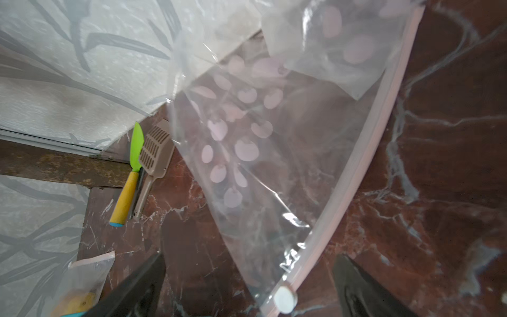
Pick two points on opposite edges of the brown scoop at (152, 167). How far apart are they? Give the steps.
Actual span ≈ 19.5 cm
Opposite edges: (137, 219), (166, 120)
Span in pixels = sqrt((166 - 137)^2 + (219 - 120)^2) = 103 px
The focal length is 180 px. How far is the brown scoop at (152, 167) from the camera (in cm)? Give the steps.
Distance = focal length * actual span / span in pixels = 180 * 19.5 / 103 = 34.1 cm
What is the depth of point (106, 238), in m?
0.451
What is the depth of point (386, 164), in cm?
13.4
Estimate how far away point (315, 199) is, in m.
0.160
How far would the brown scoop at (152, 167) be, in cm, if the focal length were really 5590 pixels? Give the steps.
Distance = focal length * actual span / span in pixels = 5590 * 19.5 / 103 = 1058.3 cm
